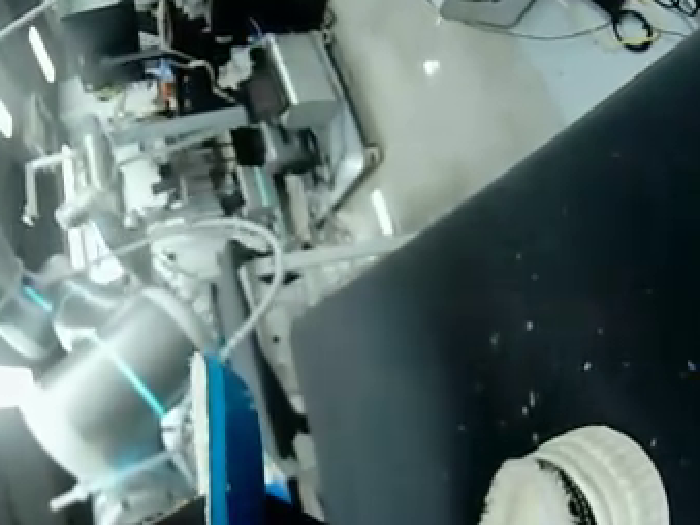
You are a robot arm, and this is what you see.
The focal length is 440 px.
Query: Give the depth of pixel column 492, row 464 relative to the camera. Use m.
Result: 0.234
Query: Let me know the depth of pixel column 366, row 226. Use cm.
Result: 208.7
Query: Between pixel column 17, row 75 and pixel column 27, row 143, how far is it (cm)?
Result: 102.2
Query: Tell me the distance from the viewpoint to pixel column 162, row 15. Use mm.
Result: 1789
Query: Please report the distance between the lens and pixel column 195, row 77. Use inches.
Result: 89.6
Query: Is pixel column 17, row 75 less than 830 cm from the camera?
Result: yep
